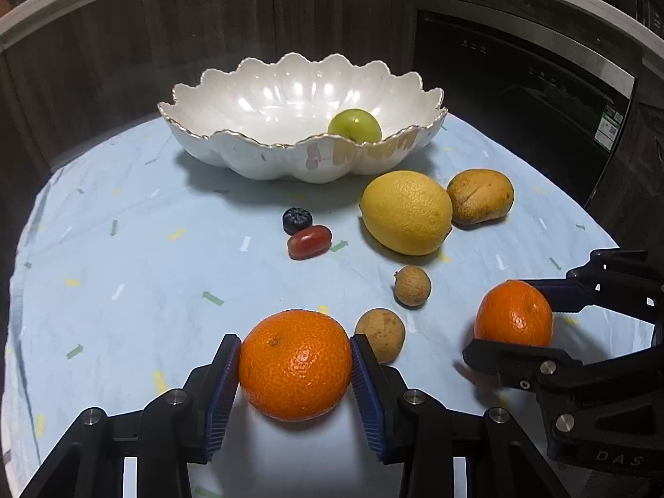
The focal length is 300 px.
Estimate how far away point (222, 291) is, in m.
0.176
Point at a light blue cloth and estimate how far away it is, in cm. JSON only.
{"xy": [138, 229], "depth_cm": 21.3}
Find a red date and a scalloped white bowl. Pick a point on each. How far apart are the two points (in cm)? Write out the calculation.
Red date: pixel (309, 242), depth ≈ 18.7 cm
Scalloped white bowl: pixel (259, 120), depth ≈ 32.7 cm
Offset across the image ≈ 17.1 cm
Depth offset = 32.7 - 18.7 = 14.0 cm
Straight-line distance = √(offset across the image² + depth offset²) = √(17.1² + 14.0²) = 22.1 cm
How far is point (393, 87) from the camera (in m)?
0.297
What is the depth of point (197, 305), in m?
0.169
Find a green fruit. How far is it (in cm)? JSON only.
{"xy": [357, 125], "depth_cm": 22.2}
